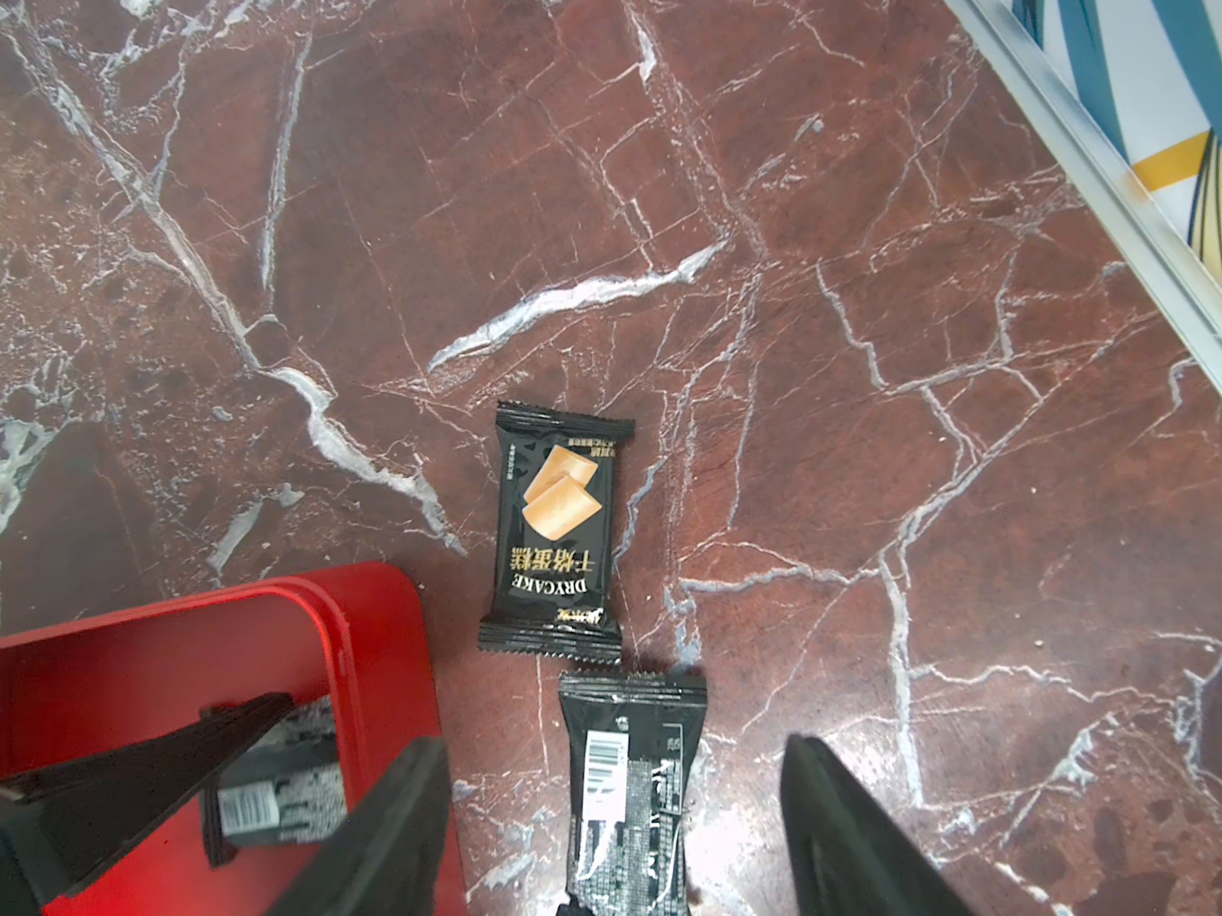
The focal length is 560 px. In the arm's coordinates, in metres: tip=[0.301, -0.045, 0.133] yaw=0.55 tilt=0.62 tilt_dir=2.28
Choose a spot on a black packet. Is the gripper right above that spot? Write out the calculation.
Black packet: pixel (551, 573)
Spot straight below the gripper: (648, 638)
Error right in the image ≈ -0.036 m
Error up in the image ≈ 0.023 m
Image right, in the arm's axes = (cos(yaw), sin(yaw)) = (cos(0.55), sin(0.55)) = (0.853, 0.523)
Image up, in the arm's axes = (-sin(yaw), cos(yaw)) = (-0.523, 0.853)
Move = error right · image right + error up · image up = -0.036 · (0.853, 0.523) + 0.023 · (-0.523, 0.853) = (-0.043, 0.001) m
New position = tip + move = (0.301, -0.045) + (-0.043, 0.001) = (0.258, -0.044) m
Length of the move = √((-0.043)² + 0.001²) = 0.043 m
Lined up (within 0.02 m)? 0.043 ≥ 0.02, so no
